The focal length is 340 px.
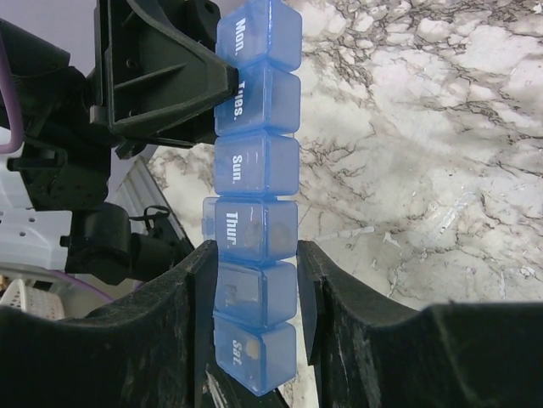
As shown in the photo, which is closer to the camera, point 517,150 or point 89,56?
point 517,150

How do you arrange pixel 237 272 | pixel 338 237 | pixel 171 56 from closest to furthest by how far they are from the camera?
pixel 237 272
pixel 171 56
pixel 338 237

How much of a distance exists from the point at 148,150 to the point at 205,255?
0.620m

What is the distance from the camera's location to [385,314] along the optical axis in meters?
0.069

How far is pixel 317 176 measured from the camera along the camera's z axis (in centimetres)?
36.4

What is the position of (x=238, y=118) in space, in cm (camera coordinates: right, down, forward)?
(-1.5, -3.7, 14.4)

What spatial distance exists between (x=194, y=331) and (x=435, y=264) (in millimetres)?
222

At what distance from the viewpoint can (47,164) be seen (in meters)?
0.280

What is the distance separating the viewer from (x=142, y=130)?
0.608 feet

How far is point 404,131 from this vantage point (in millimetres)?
314

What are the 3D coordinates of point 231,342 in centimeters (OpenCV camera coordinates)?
(-1.9, 6.1, 14.7)

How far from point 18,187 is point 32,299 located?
1.493 ft

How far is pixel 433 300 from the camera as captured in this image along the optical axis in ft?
0.829

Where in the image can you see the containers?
(254, 161)

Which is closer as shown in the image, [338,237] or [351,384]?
[351,384]

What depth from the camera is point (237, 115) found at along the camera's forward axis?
14.5cm

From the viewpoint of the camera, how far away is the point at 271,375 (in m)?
0.139

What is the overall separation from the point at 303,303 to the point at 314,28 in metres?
0.431
